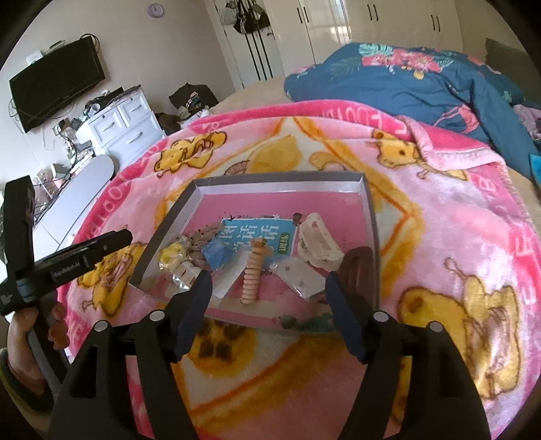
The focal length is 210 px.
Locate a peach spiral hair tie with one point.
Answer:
[252,274]

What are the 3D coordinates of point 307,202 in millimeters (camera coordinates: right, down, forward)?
(60, -30, 313)

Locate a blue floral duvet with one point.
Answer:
(422,74)

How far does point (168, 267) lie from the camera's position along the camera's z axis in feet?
0.802

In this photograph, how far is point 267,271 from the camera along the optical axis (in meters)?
0.247

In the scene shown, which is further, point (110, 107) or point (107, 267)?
point (110, 107)

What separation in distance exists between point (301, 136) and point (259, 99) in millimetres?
624

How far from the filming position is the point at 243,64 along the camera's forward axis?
2554 mm

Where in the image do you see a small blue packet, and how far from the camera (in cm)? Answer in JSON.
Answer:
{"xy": [214, 254], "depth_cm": 23.9}

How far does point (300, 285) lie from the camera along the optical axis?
19.4cm

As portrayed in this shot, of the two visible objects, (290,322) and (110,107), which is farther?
(110,107)

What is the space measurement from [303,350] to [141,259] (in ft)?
0.814

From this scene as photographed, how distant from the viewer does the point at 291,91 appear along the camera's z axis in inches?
26.68

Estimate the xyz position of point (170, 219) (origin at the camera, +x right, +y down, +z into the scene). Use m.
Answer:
(-0.165, -0.005, 0.320)

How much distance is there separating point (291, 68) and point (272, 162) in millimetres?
2384

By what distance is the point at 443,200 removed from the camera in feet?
0.771

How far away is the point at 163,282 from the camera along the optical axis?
0.874 ft

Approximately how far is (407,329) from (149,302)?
306 millimetres

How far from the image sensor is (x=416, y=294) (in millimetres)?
177

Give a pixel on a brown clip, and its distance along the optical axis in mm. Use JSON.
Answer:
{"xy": [358, 267], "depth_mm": 204}

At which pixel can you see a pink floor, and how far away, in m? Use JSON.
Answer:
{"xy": [280, 205], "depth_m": 0.323}

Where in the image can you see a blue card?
(256,232)

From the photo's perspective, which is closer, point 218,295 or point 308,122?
point 218,295
